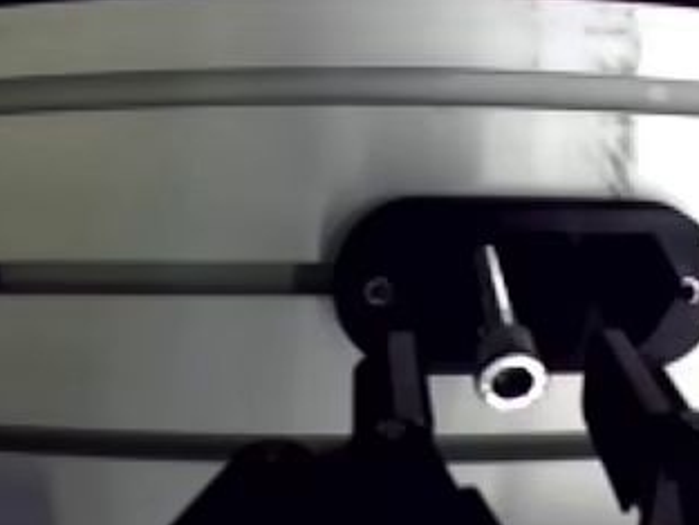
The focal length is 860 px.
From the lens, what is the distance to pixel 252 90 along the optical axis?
0.218 meters

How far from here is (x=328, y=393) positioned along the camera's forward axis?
233 millimetres

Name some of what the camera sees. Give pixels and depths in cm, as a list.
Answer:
- black oval holder [657, 261]: 21.3 cm

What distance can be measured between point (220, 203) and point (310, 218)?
23 mm

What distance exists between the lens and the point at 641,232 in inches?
8.33

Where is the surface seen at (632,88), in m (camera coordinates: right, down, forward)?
(0.075, -0.046, 0.217)

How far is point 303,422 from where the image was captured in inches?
9.28

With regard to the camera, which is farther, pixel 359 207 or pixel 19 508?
pixel 19 508

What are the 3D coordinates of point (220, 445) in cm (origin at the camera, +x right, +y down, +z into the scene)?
(-3.7, 5.3, 24.5)

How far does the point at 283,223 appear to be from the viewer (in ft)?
0.725

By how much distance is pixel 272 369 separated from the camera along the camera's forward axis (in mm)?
232

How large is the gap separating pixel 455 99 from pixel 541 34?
2.8 cm

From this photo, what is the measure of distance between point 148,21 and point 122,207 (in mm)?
49

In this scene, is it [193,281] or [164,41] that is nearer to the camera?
[164,41]

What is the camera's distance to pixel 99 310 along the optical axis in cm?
22.8

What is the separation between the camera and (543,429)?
0.236 m

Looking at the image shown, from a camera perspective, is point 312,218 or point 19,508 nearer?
point 312,218

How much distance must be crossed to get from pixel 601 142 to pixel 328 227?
74 millimetres
